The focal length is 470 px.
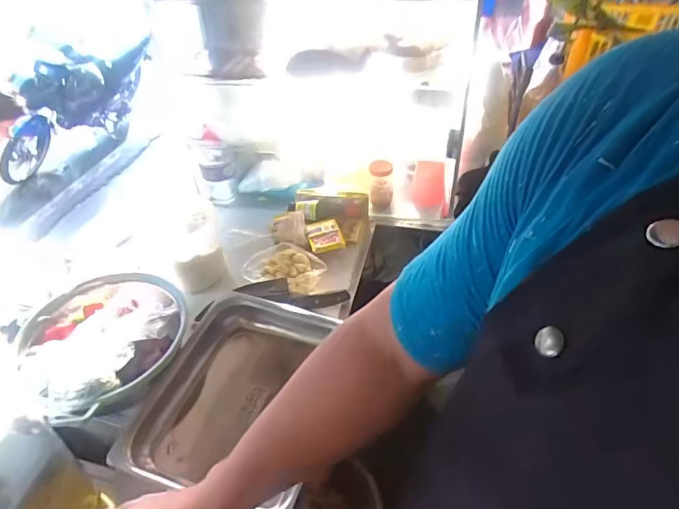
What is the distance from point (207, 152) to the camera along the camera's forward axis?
3.469 ft

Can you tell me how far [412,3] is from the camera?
801 millimetres

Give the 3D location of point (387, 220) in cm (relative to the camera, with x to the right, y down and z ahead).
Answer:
(11.0, -8.0, 108.3)

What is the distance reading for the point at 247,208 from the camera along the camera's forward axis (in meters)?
1.16

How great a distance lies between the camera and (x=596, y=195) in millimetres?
229

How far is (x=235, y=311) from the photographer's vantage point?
820mm

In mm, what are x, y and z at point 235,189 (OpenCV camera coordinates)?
(-262, -165, 1163)

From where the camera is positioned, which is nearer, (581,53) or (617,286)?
(617,286)

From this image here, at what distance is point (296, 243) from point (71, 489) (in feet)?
1.85

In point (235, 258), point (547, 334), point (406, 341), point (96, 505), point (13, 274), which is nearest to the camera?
point (547, 334)

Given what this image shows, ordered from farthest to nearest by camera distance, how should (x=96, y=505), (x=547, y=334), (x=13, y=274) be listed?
1. (x=13, y=274)
2. (x=96, y=505)
3. (x=547, y=334)

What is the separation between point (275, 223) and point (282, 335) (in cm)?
27.0

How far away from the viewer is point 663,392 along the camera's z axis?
0.20m

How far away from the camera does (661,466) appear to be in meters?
0.20

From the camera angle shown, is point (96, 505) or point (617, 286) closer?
point (617, 286)

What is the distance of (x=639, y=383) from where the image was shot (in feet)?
0.66

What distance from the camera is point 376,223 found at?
108.3cm

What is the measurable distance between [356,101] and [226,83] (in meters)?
0.28

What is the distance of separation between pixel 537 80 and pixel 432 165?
622 millimetres

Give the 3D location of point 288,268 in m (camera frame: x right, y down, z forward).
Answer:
(-0.104, 0.029, 0.934)

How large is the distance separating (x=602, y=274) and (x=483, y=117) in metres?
0.88

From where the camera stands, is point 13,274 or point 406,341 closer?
point 406,341

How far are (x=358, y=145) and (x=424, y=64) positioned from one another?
0.26 meters
